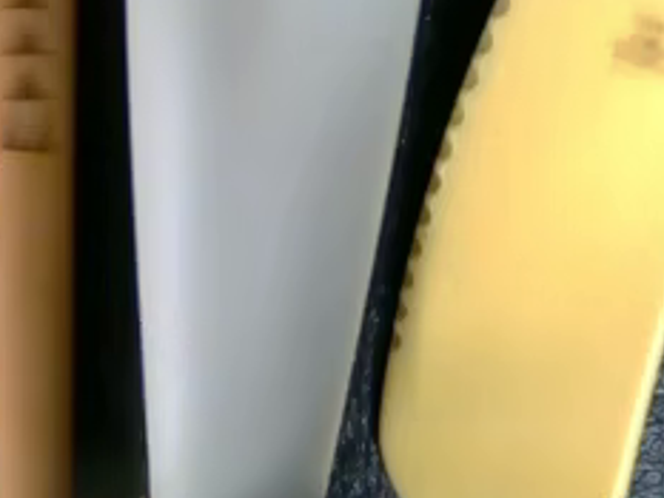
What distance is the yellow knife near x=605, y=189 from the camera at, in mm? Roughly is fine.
~79 millimeters
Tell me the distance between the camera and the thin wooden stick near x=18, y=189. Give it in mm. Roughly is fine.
~79 millimeters
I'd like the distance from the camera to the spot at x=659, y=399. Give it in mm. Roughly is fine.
~90 millimeters
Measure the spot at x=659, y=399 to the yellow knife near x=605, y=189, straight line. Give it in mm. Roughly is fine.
~23 millimeters
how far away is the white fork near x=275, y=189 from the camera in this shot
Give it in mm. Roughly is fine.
~76 millimeters
